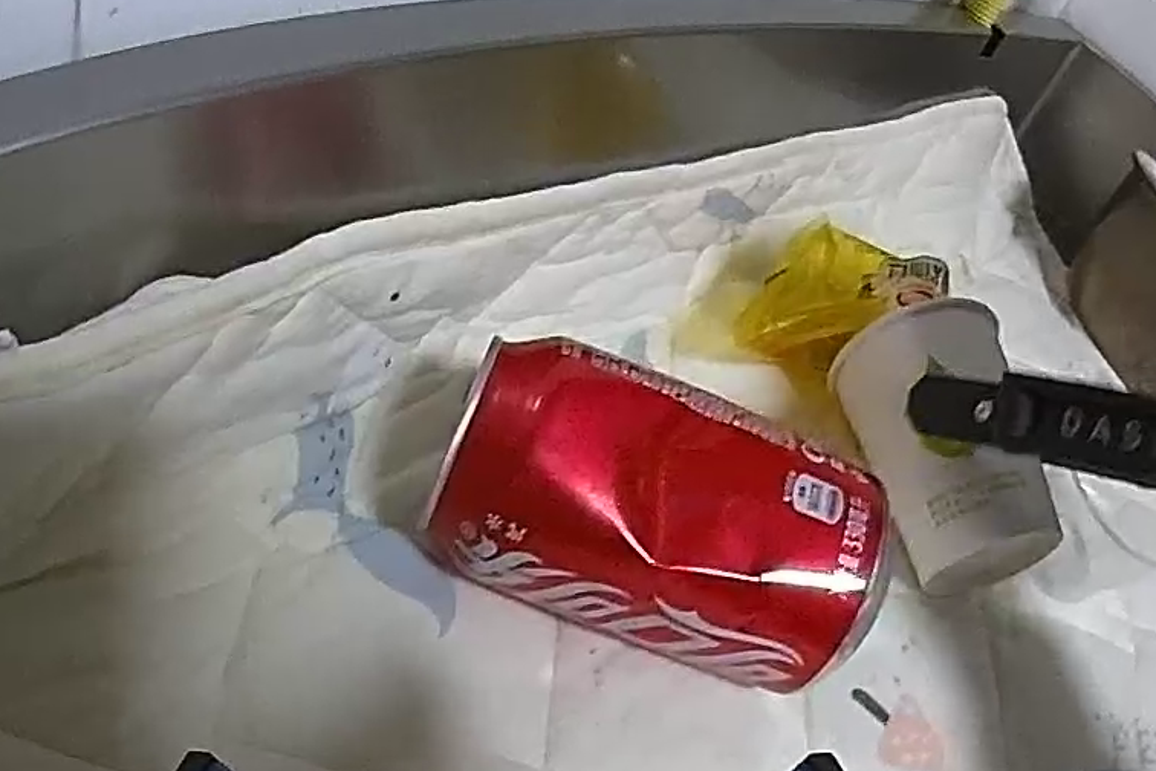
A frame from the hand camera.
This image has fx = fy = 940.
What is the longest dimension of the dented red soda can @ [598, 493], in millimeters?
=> Approx. 107 mm
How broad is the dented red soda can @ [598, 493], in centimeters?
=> Approx. 6.4 cm
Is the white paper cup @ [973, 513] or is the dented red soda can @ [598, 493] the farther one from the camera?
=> The white paper cup
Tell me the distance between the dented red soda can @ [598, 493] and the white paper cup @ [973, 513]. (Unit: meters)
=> Approx. 0.137 m
